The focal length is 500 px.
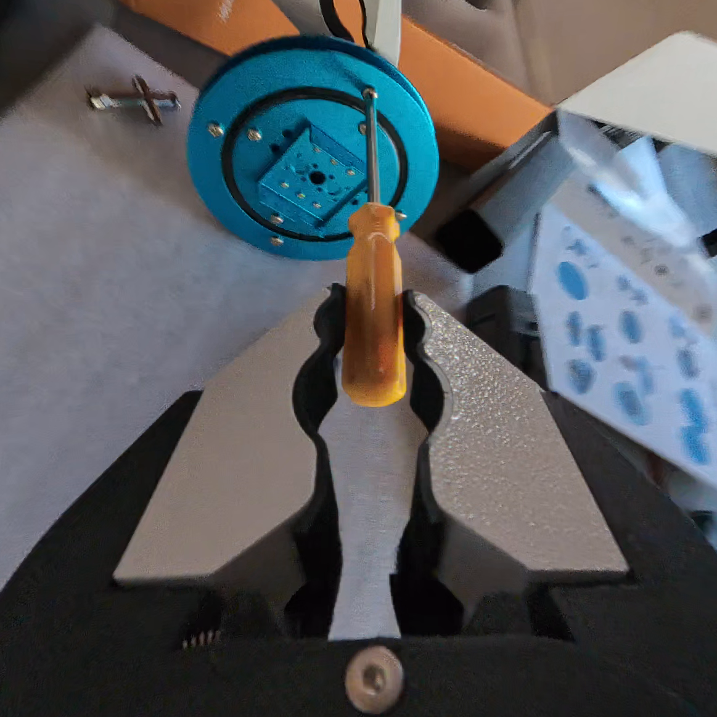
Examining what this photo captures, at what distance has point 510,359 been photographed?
0.32m

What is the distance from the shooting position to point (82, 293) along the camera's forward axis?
0.750 ft

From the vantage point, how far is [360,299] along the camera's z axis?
0.14 m

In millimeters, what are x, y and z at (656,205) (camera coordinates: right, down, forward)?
(377, -195, 596)

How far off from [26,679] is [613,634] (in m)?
0.07

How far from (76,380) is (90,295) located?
0.131 ft

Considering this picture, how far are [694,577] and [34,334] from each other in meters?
0.24

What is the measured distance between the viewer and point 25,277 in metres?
0.22

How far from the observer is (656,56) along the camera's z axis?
31.6 centimetres

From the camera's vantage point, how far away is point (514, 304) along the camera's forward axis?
32.9 centimetres

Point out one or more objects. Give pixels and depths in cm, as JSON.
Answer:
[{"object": "orange box", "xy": [238, 5], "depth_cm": 28.4}, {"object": "orange-handled screwdriver", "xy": [373, 319], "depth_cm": 13.8}, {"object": "blue disc assembly", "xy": [312, 152], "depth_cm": 22.8}]

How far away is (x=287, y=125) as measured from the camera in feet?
0.71

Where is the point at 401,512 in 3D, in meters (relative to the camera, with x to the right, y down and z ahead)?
(0.025, 0.082, 0.276)

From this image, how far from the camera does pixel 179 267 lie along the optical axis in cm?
25.6
